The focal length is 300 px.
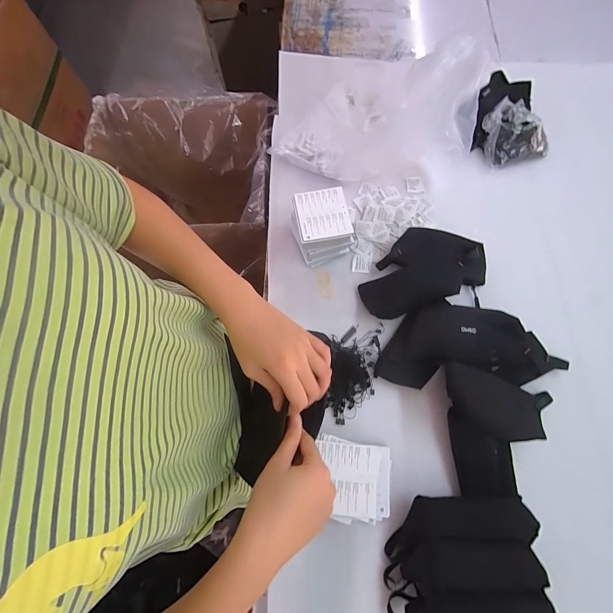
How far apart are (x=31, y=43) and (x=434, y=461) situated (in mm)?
2209

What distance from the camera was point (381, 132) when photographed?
22.25 inches

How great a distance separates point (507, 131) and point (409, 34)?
43.8 cm

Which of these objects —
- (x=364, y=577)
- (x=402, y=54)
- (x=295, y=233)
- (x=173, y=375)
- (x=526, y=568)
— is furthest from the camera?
(x=402, y=54)

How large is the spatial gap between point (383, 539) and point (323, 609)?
13.2 centimetres

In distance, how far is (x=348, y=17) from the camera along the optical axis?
867 millimetres

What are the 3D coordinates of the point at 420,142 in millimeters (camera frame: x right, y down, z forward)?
(221, -316, 572)

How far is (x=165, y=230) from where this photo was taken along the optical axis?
33.2 centimetres

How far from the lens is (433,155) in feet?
1.994

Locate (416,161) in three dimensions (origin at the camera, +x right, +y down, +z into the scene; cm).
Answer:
(22.7, -30.1, 61.4)

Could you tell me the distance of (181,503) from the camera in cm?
23.9

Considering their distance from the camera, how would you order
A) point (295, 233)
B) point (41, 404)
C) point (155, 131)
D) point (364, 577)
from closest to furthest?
point (41, 404)
point (364, 577)
point (295, 233)
point (155, 131)

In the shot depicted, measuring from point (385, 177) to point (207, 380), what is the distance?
570mm

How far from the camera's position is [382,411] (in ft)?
1.752

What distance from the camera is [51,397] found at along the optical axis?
0.171 m

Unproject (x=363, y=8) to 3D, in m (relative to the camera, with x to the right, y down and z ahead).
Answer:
(0.171, -0.890, 0.885)

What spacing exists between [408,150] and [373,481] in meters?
0.604

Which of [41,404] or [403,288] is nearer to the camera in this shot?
[41,404]

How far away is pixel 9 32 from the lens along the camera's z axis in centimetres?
129.0

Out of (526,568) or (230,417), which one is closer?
(230,417)

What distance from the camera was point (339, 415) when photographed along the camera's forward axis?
523mm

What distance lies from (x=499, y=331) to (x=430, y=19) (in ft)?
3.854

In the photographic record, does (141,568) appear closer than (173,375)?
No
